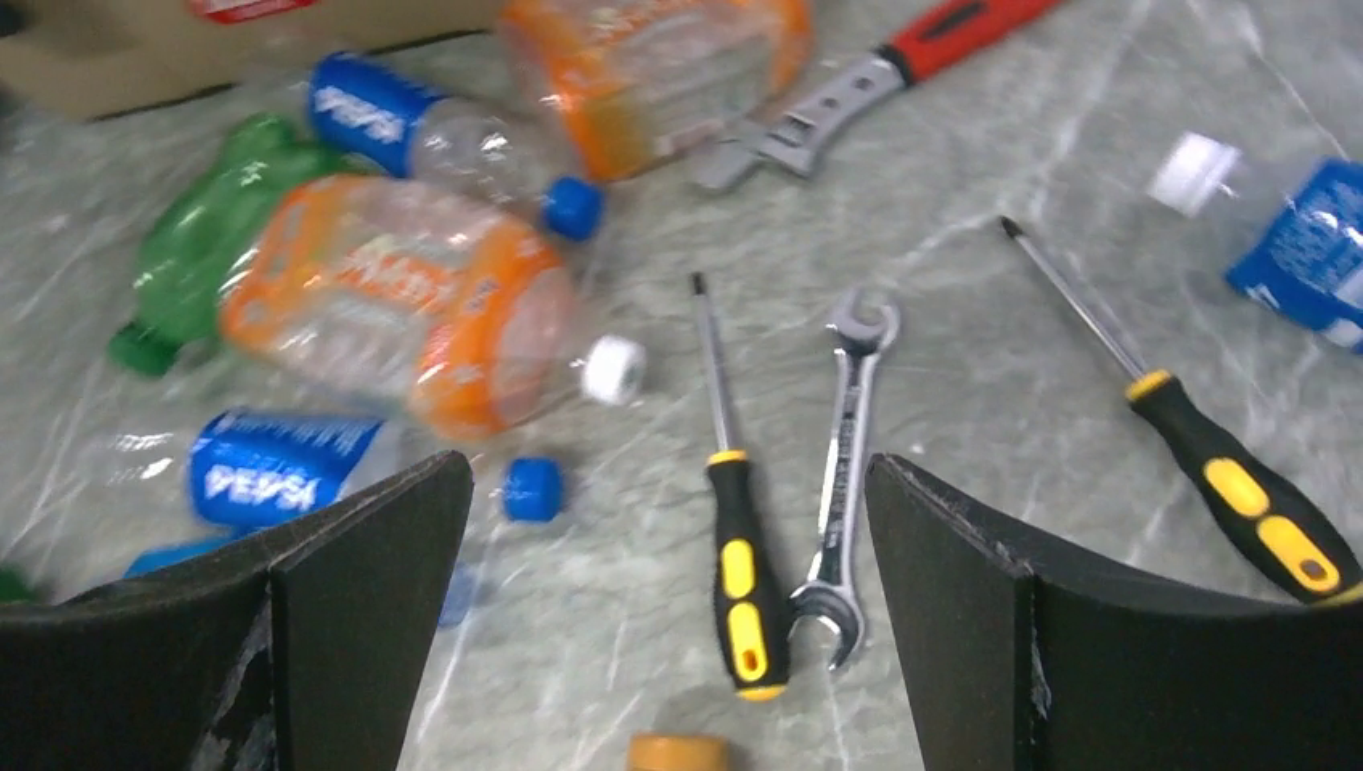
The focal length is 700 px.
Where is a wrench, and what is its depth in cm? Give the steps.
Pixel: (825, 595)
Endpoints: (825, 626), (862, 321)
Span in the image = √((862 − 825)² + (626 − 321)²) = 307 px
True span ≈ 13.9 cm
Distance from the camera = focal length × true span / span in the image = 700 × 13.9 / 307 = 31.7 cm
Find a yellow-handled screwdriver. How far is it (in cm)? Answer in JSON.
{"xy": [1280, 530], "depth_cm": 25.5}
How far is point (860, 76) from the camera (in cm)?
36.7
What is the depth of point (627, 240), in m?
0.376
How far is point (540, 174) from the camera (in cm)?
35.7
